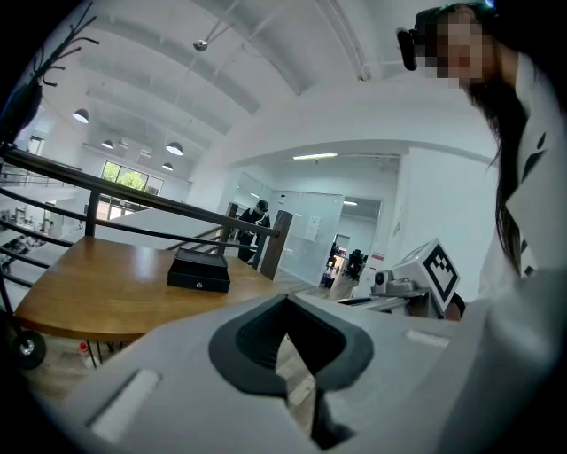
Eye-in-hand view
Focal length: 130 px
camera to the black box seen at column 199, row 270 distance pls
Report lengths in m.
0.530 m
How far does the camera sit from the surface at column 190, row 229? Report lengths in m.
2.104 m
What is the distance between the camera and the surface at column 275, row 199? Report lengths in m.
4.357 m
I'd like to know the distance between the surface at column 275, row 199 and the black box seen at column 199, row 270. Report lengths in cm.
399.6 cm
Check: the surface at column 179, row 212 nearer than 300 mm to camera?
No
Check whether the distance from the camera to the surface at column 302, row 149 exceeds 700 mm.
Yes
